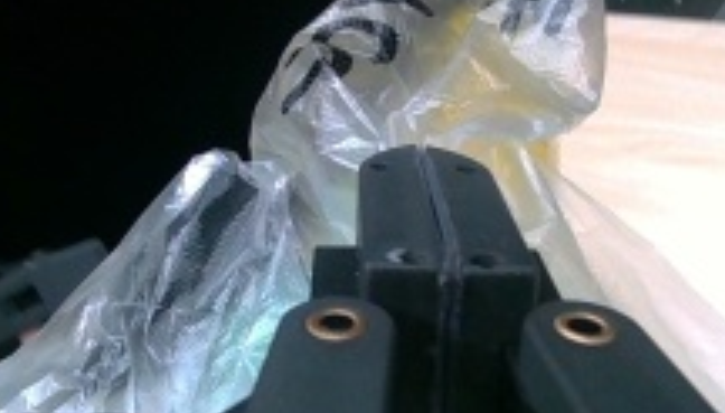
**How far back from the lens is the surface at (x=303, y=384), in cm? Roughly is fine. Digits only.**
6

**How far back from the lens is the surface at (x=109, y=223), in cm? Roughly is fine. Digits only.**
106

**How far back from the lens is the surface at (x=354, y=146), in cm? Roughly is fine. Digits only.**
15

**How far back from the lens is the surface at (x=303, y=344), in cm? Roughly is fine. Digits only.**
7

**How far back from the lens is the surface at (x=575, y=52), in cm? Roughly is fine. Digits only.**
15

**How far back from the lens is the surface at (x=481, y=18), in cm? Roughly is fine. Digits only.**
15

